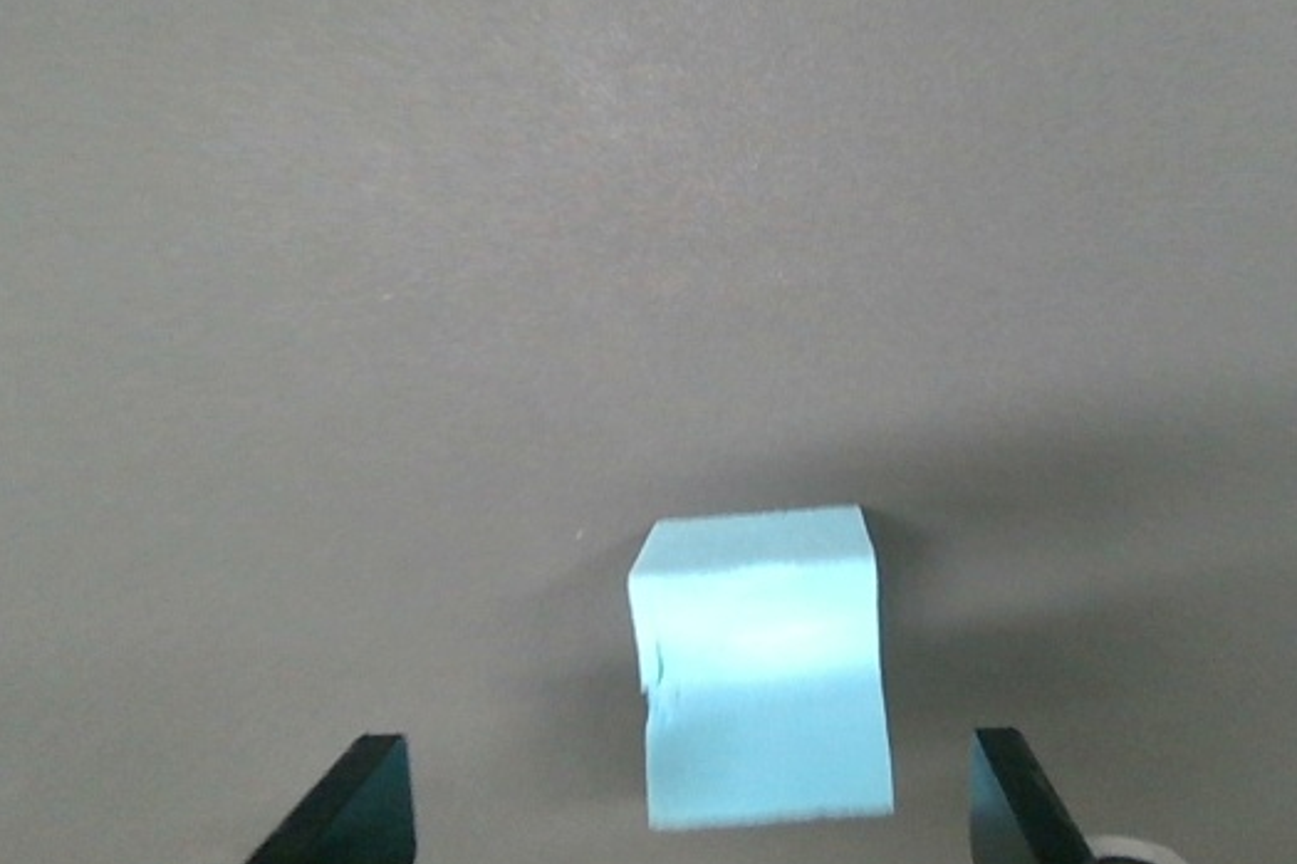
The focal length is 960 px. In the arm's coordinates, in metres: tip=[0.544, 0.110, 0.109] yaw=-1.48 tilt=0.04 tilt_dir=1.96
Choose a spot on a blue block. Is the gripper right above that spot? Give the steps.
Blue block: pixel (756, 607)
Going straight down, the gripper lands at: (715, 695)
Gap right in the image ≈ 0.010 m
Gap up in the image ≈ 0.019 m
Image right, in the arm's axes = (cos(yaw), sin(yaw)) = (cos(-1.48), sin(-1.48)) = (0.091, -0.996)
Image up, in the arm's axes = (-sin(yaw), cos(yaw)) = (0.996, 0.091)
Move = gap right × image right + gap up × image up = 0.010 × (0.091, -0.996) + 0.019 × (0.996, 0.091) = (0.020, -0.008) m
Goal = tip + move = (0.544, 0.110) + (0.020, -0.008) = (0.564, 0.102) m
Length of the move = √(0.020² + (-0.008)²) = 0.022 m
Lined up (within 0.02 m)? 0.022 ≥ 0.02, so no
